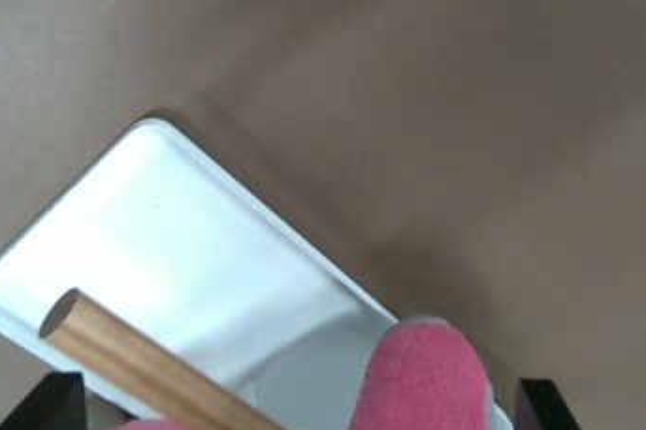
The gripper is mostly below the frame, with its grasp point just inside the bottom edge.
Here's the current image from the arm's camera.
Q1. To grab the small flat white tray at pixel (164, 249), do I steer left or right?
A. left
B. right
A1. A

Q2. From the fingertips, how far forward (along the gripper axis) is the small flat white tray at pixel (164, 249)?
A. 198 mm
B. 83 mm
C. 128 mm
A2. C

